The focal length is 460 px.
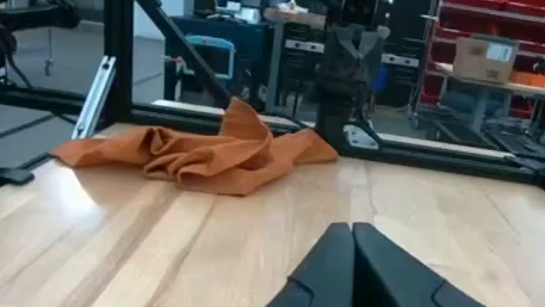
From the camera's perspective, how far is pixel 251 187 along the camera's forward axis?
575mm

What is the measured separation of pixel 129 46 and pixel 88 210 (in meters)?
0.347

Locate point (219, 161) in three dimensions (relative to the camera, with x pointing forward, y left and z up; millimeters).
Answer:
(575, 65, -11)

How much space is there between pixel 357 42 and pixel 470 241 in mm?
281

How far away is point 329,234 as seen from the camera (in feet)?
0.322

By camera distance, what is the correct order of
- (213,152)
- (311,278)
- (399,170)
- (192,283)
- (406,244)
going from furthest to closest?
1. (399,170)
2. (213,152)
3. (406,244)
4. (192,283)
5. (311,278)

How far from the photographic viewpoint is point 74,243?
16.85 inches

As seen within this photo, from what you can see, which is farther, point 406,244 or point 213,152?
point 213,152

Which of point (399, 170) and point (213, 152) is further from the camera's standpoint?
point (399, 170)

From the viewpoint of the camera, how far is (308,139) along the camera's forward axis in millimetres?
692

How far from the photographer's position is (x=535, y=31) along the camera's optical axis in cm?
335.4

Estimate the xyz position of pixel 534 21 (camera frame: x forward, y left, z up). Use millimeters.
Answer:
(3320, -1993, 1004)

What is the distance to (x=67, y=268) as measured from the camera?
1.282ft

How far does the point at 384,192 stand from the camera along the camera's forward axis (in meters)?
0.628

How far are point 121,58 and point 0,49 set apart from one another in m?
0.186

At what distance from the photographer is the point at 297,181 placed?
0.630 m

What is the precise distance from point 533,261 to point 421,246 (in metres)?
0.132

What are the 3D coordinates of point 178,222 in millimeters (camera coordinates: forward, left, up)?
(486, 97, -72)

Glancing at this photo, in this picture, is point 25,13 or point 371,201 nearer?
point 371,201

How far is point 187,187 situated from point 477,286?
348mm

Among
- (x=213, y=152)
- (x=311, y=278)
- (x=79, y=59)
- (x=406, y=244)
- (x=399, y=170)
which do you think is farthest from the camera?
(x=79, y=59)

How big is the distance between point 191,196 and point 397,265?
48.3cm

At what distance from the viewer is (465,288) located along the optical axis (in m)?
0.425
